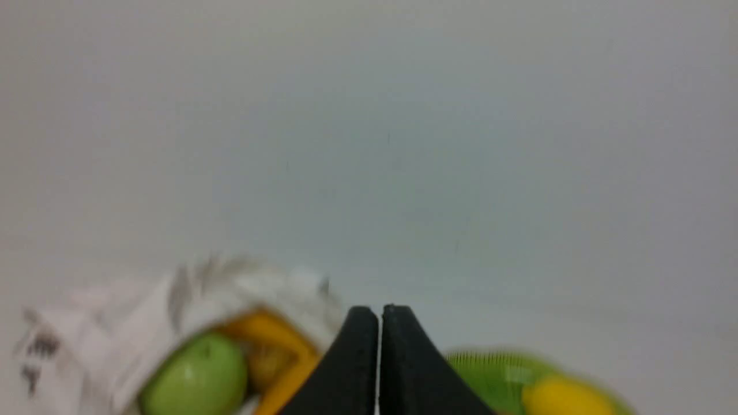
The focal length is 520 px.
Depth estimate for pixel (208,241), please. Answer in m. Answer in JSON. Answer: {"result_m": 0.615}
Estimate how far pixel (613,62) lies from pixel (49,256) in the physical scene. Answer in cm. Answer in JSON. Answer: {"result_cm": 59.7}
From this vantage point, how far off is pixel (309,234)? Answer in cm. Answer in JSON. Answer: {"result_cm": 60.9}
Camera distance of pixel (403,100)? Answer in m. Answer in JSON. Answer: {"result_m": 0.539}
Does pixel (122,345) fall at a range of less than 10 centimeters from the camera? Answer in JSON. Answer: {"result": false}
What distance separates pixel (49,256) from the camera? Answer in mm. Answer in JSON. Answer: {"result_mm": 533}
